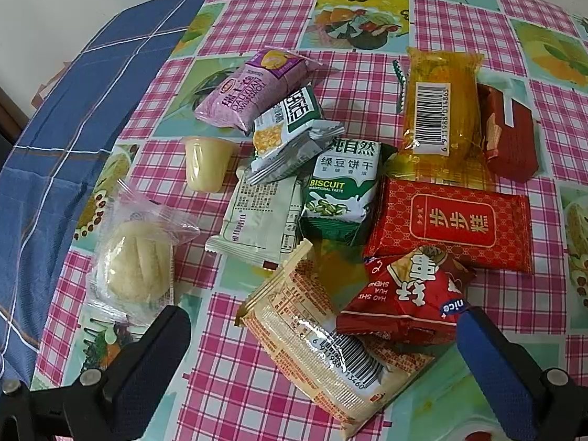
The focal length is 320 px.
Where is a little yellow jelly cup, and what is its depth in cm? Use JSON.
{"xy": [208, 164], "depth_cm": 22.0}
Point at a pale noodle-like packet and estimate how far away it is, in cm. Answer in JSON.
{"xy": [328, 356], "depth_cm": 14.1}
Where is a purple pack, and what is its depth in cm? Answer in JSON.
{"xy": [252, 88], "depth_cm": 23.8}
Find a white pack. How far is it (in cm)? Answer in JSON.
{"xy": [260, 219], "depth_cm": 20.3}
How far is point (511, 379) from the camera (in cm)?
6.5
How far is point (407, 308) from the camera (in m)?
0.144
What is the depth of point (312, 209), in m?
0.195
